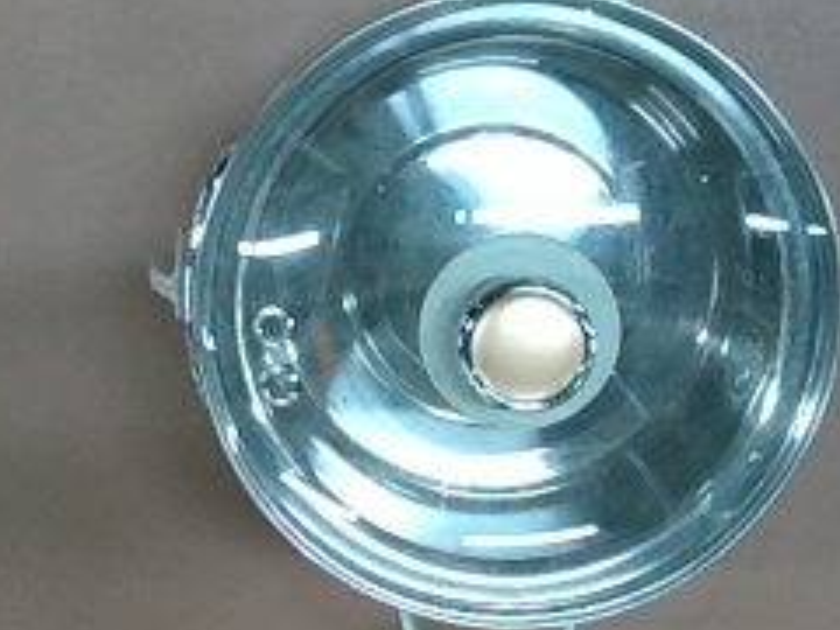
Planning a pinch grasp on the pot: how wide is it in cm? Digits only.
24.3
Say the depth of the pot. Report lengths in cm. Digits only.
45.2
